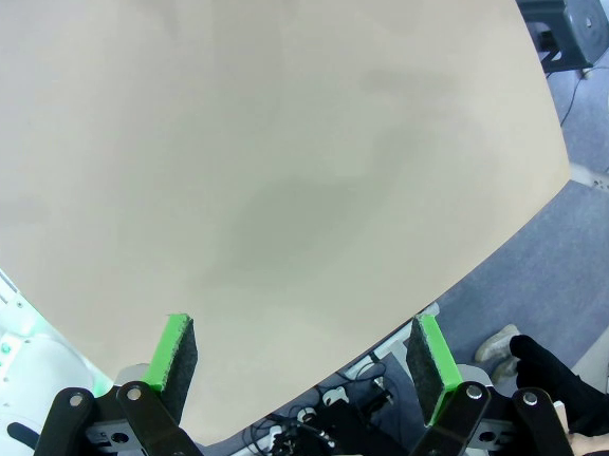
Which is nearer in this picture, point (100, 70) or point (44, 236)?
point (100, 70)

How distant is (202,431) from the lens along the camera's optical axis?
40.3 centimetres

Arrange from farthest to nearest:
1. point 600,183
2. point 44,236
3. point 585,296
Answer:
1. point 585,296
2. point 600,183
3. point 44,236

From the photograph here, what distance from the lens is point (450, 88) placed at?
1.126 feet

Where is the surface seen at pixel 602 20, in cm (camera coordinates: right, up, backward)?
(102.7, 72.4, -88.3)

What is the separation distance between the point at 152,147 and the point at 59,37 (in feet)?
0.428

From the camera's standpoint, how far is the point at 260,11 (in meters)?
0.280

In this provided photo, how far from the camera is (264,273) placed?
35.8 cm

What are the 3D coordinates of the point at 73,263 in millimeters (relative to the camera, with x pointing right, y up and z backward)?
(-212, -32, -305)

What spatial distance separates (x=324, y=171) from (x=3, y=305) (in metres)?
0.486

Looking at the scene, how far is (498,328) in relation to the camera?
176.1 centimetres

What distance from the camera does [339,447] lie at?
1.313m

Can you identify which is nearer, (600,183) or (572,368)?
(600,183)

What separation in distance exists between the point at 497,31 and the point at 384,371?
1581 millimetres

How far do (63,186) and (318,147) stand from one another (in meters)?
0.227

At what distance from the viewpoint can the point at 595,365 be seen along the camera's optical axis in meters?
2.335

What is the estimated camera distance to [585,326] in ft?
6.733

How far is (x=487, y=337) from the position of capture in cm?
176.1

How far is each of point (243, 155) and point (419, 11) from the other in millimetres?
215

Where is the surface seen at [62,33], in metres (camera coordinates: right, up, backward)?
(-0.199, 0.161, -0.241)

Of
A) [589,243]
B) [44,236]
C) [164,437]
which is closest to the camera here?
[164,437]

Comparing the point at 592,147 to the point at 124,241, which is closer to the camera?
the point at 124,241

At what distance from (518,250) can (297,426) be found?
129.4cm
